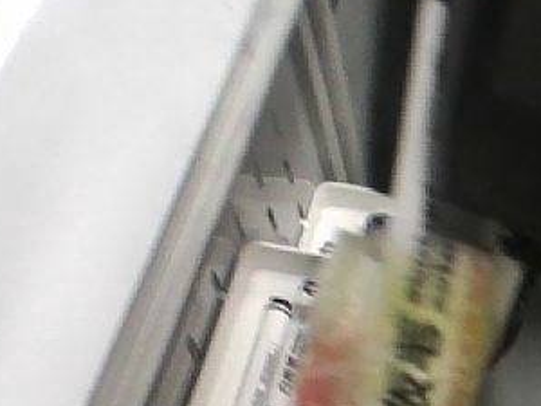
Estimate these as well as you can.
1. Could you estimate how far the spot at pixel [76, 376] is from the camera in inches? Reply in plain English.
The image puts the spot at pixel [76, 376] at a depth of 11.1 inches.
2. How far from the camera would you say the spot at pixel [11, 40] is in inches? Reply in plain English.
The distance between the lens and the spot at pixel [11, 40] is 11.8 inches.
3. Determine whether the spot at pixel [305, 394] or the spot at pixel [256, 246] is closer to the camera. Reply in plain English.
In the depth comparison of the spot at pixel [305, 394] and the spot at pixel [256, 246], the closer one is the spot at pixel [305, 394].
